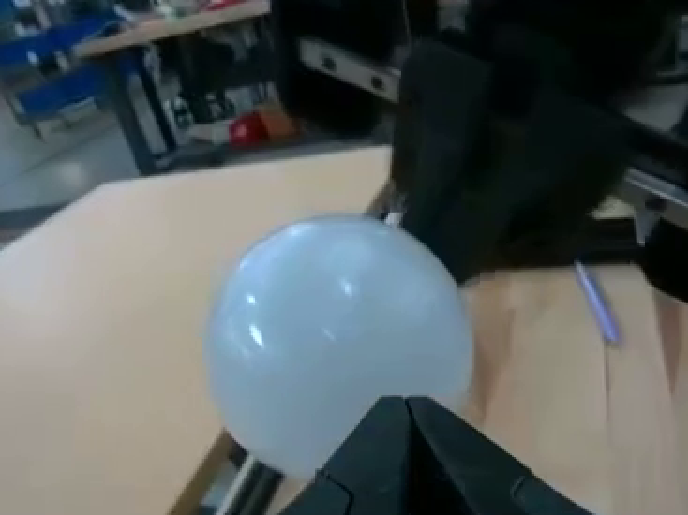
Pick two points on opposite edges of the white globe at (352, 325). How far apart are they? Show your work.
True span ~ 6.5 cm
Edges: (213, 393), (451, 277)
Span in the image = sqrt((451 - 213)**2 + (393 - 277)**2) = 265 px
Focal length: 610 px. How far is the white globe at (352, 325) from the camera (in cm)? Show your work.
Distance = focal length * true span / span in the image = 610 * 6.5 / 265 = 15.0 cm
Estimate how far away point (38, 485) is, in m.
0.53
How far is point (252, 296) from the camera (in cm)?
14.1
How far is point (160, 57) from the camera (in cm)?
311.6
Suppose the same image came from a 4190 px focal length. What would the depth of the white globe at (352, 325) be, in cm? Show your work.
Distance = focal length * true span / span in the image = 4190 * 6.5 / 265 = 102.8 cm
